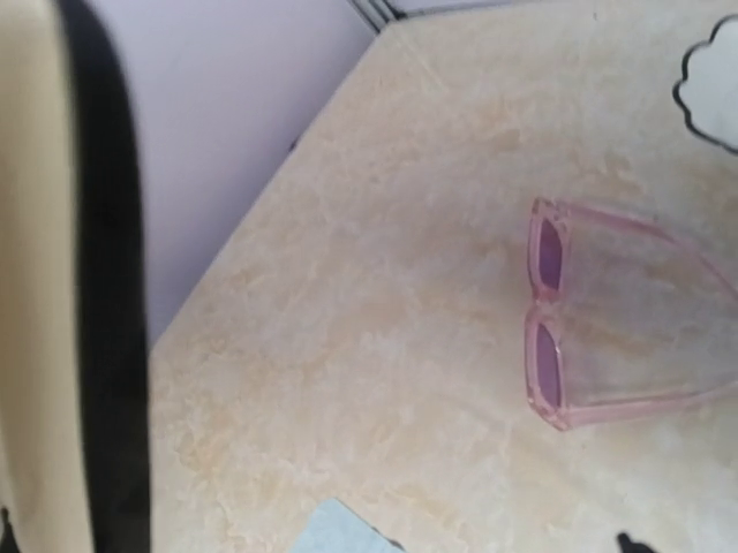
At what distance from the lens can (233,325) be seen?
0.602 metres

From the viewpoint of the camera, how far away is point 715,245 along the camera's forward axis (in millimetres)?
314

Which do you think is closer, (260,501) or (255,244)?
(260,501)

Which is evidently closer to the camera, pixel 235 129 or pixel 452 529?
pixel 452 529

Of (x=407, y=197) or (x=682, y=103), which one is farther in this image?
(x=407, y=197)

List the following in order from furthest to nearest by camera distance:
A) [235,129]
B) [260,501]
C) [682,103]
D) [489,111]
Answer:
[235,129]
[489,111]
[260,501]
[682,103]

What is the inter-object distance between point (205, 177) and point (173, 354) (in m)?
0.231

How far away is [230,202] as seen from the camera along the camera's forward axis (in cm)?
76.2

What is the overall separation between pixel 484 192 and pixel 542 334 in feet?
0.486

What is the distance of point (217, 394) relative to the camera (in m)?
0.553

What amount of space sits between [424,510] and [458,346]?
0.374 feet

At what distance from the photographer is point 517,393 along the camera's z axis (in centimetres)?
35.1

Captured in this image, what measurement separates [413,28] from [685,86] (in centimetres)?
45.8

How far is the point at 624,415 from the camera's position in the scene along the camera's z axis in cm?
30.0

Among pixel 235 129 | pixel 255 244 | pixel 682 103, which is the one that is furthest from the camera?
pixel 235 129

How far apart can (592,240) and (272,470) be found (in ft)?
0.967

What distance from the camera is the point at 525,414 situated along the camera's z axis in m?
0.340

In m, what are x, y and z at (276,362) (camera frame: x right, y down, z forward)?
(-0.078, 0.077, 0.522)

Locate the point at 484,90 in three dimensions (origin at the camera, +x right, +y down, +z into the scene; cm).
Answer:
(11.7, -17.9, 54.5)

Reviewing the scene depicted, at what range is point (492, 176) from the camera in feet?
1.547

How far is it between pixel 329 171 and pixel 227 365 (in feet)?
0.791

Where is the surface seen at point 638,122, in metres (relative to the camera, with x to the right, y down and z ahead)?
(0.202, -0.113, 0.400)

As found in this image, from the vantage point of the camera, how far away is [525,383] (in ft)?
1.155
